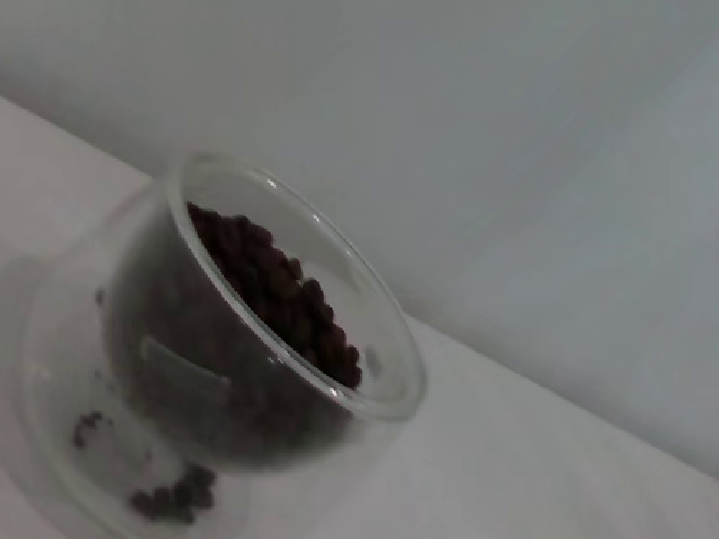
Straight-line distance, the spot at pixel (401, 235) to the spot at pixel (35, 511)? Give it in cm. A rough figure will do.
30cm
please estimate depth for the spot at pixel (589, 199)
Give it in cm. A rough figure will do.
53cm
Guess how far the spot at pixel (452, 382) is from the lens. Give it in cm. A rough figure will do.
51cm
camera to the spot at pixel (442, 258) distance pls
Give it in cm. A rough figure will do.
52cm
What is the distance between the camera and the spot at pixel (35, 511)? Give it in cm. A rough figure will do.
23cm
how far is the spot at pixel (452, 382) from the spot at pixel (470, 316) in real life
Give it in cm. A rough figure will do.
7cm
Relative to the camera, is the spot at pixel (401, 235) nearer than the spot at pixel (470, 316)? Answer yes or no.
yes
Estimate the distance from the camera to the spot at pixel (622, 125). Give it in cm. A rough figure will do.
49cm
